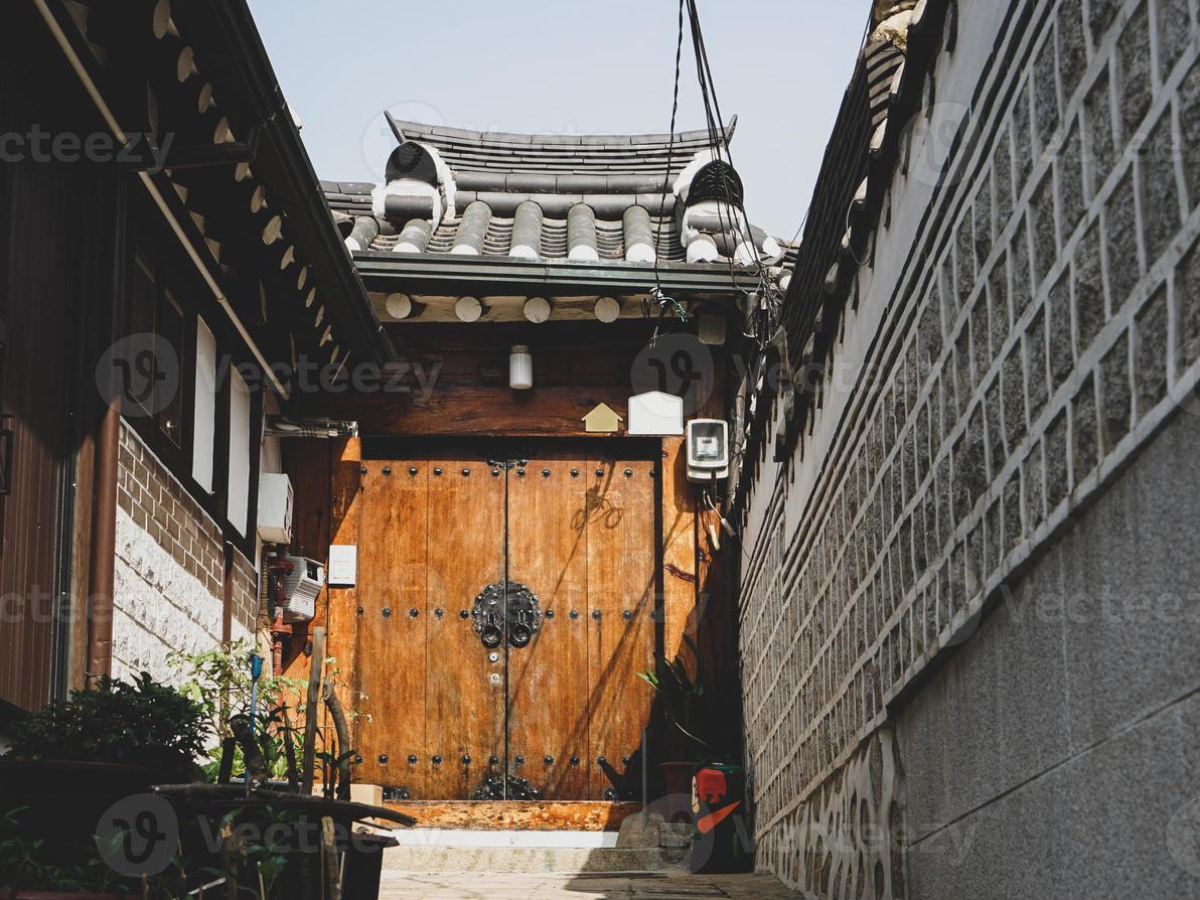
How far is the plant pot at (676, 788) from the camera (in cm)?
833.6
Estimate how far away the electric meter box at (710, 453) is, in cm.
897.7
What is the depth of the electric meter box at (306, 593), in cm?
881.2
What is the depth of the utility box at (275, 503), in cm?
868.8
